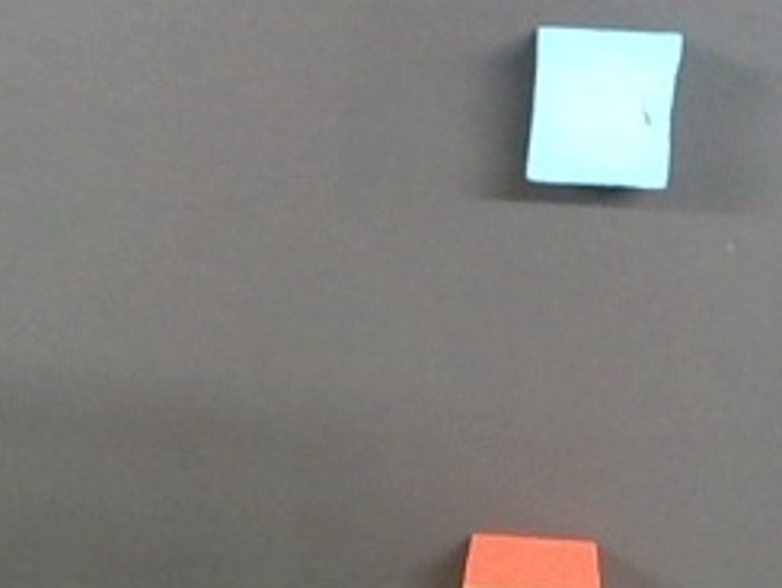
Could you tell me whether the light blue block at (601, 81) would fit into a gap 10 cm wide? yes
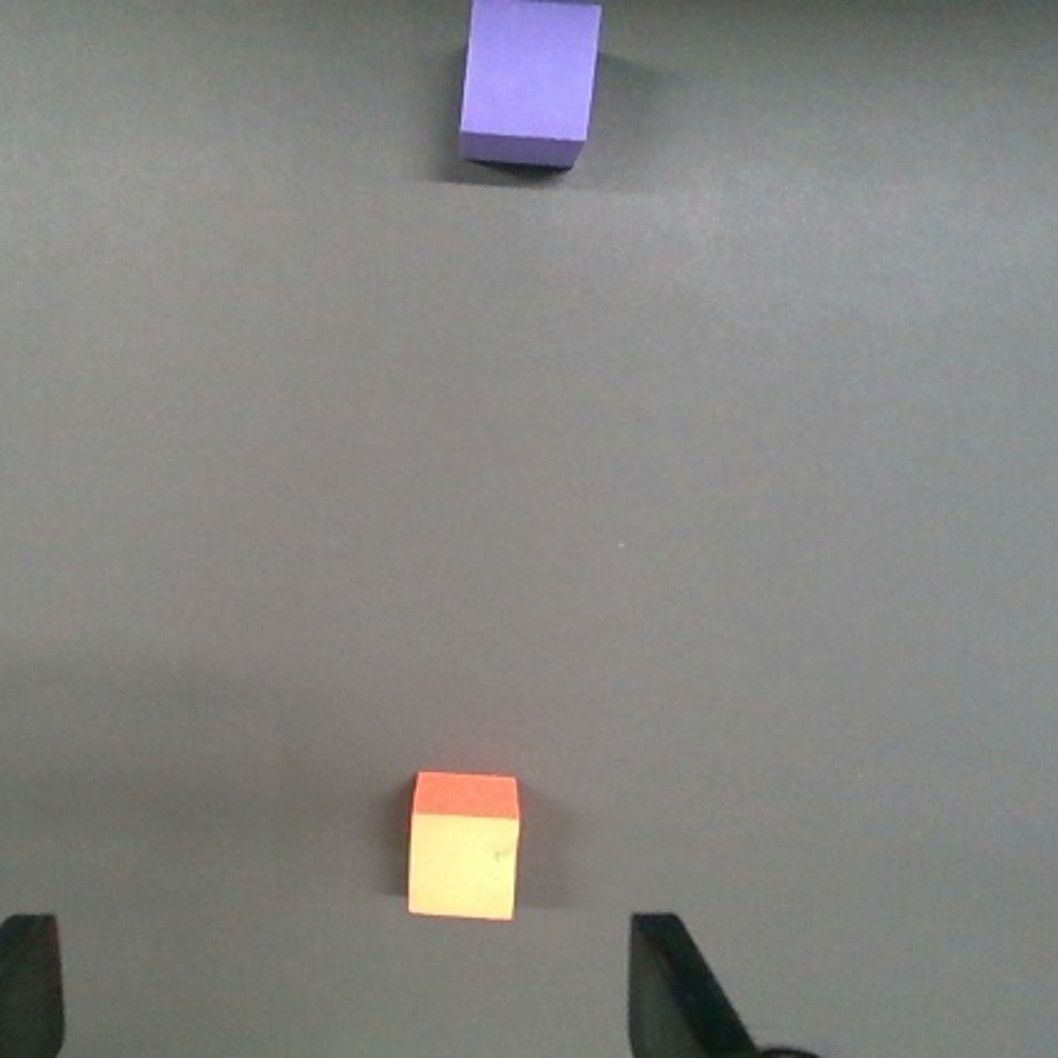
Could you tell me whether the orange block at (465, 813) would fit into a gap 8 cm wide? yes
